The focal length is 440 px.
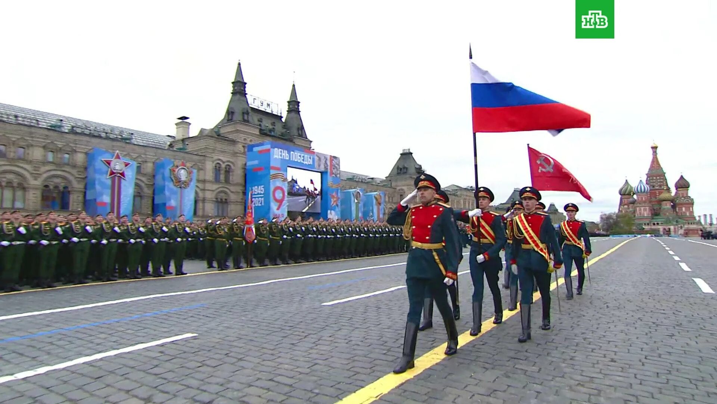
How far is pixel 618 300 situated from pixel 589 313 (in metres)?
1.76

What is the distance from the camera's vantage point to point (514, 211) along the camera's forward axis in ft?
27.1

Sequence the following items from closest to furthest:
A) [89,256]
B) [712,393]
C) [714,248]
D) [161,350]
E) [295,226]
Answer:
[712,393], [161,350], [89,256], [295,226], [714,248]

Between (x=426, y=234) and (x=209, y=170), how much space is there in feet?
148

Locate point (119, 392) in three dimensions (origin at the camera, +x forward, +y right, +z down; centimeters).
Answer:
(389, -214, 170)

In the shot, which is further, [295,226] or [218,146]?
[218,146]

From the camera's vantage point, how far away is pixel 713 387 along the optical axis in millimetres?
4020

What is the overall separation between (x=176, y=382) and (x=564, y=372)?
3.83 metres

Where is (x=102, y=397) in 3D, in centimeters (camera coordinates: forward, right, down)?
(377, -222, 169)

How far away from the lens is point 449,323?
5023 millimetres

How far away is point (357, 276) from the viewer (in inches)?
519

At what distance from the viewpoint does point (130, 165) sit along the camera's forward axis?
1305 inches

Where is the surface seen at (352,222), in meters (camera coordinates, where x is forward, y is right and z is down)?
(22.53, -0.30, 1.03)

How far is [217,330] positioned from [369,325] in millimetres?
2186

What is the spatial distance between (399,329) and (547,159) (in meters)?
4.73

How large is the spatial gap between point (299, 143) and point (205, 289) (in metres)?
58.6

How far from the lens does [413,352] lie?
179 inches

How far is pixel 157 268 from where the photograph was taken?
1298cm

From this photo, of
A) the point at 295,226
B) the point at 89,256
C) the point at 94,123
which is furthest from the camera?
the point at 94,123

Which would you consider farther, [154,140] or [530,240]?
[154,140]

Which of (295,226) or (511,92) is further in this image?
(295,226)

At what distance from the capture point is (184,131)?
52.0 metres

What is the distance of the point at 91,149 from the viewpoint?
119 feet
